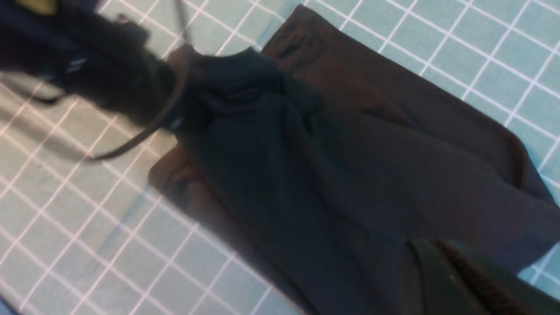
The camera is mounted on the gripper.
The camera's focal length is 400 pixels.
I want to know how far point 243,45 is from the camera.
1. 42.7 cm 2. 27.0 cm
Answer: 1
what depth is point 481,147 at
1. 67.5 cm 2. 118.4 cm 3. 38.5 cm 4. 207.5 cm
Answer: 3
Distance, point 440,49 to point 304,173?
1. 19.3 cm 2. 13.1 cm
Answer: 1
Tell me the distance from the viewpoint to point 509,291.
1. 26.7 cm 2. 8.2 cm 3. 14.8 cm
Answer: 2
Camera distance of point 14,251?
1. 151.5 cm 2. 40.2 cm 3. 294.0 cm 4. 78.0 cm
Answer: 2
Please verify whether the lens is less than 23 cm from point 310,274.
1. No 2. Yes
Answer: 1
